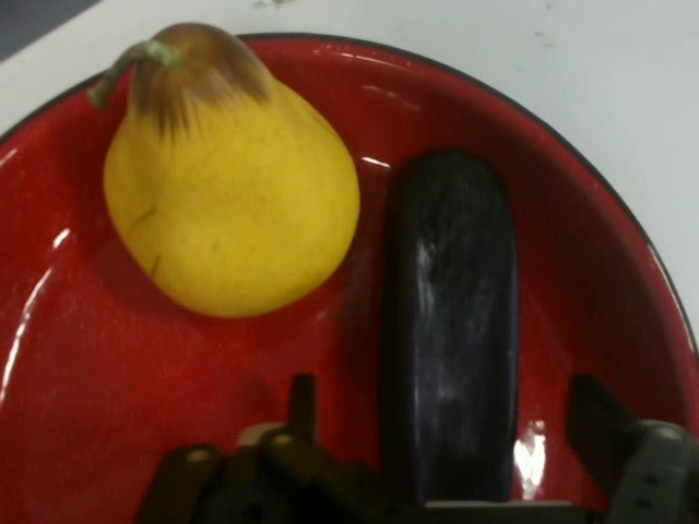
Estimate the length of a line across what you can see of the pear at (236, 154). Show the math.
Real span ≈ 5.9 cm
Opposite edges: (133, 258), (297, 94)
Apparent span = sqrt((297 - 133)^2 + (258 - 94)^2) = 232 px
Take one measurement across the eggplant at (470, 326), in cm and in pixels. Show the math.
Real span ≈ 3.8 cm
Opposite edges: (382, 326), (518, 326)
Apparent span = 518 - 382 = 136 px
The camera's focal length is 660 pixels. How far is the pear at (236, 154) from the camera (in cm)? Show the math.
Distance = focal length * real span / apparent span = 660 * 5.9 / 232 = 16.8 cm
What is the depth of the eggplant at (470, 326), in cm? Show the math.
Distance = focal length * real span / apparent span = 660 * 3.8 / 136 = 18.4 cm
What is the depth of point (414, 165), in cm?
19.6
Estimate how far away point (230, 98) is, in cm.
14.9
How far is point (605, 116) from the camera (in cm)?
23.0
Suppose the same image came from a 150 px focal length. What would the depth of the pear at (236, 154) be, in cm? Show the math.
Distance = focal length * real span / apparent span = 150 * 5.9 / 232 = 3.8 cm
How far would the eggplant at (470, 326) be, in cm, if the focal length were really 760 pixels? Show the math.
Distance = focal length * real span / apparent span = 760 * 3.8 / 136 = 21.2 cm
